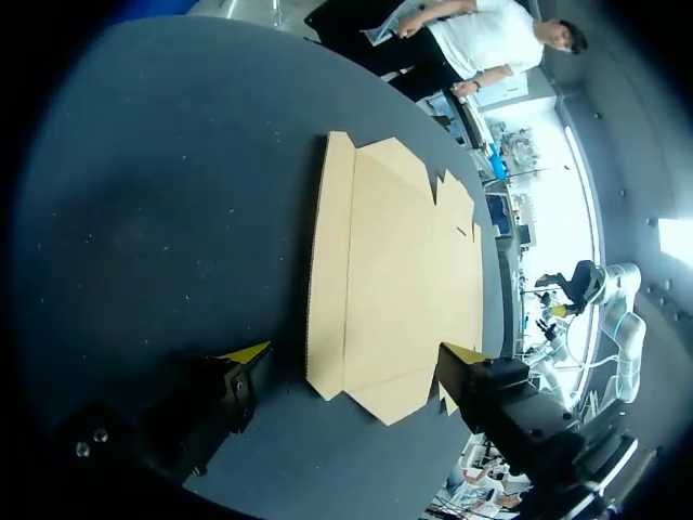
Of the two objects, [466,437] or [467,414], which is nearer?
[467,414]

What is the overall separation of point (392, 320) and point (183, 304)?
0.497 feet

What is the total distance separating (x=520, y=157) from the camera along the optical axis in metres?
3.267

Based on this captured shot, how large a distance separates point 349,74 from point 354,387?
0.308m

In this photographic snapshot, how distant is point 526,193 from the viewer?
11.014ft

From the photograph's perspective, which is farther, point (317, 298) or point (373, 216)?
point (373, 216)

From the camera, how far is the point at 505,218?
3378 mm

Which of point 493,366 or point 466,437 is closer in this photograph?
point 493,366

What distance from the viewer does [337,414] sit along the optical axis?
0.428 feet

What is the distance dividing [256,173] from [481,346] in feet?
1.563

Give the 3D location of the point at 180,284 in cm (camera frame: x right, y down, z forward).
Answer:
(-7.7, 0.7, 7.8)

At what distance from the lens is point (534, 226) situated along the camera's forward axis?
3.350 meters

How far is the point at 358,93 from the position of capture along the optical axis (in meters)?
0.197

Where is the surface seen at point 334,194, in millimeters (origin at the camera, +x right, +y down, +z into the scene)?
(-15, -49, 148)

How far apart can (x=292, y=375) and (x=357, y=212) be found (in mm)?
120

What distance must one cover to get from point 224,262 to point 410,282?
16.3 cm

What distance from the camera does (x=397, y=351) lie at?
18.5cm

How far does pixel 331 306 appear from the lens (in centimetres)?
13.8

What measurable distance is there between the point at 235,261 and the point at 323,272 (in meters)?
0.053

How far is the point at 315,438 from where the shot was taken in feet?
0.376

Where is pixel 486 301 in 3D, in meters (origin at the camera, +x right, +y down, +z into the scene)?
(0.307, 0.081, 0.471)

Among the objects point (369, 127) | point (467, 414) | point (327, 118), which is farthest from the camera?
point (369, 127)

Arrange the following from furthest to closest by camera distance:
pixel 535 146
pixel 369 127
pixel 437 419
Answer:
1. pixel 535 146
2. pixel 437 419
3. pixel 369 127
